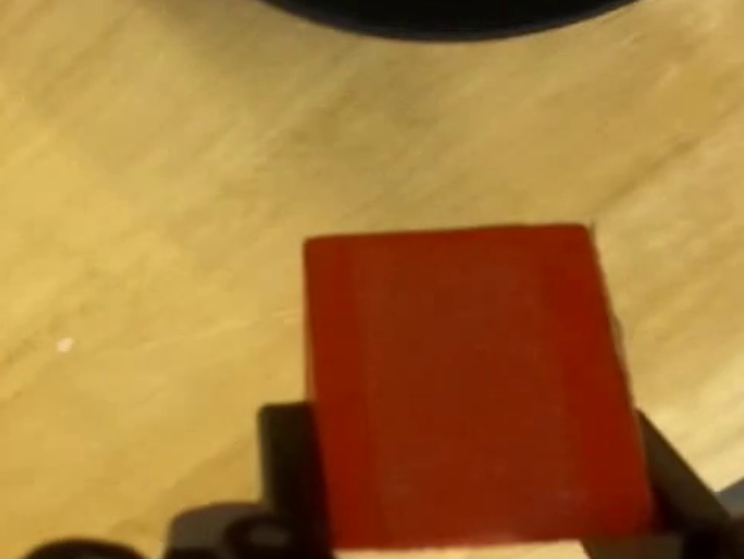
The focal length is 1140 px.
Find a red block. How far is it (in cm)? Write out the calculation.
Location: (471, 380)
Opposite edges: (307, 397), (627, 379)
Span in pixels = √((627 − 307)² + (397 − 379)²) = 321 px
Real span ≈ 4.0 cm
Depth = focal length × real span ÷ span in pixels = 1140 × 4.0 ÷ 321 = 14.2 cm
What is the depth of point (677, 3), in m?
0.292
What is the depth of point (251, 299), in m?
0.337
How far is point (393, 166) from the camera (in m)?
0.313
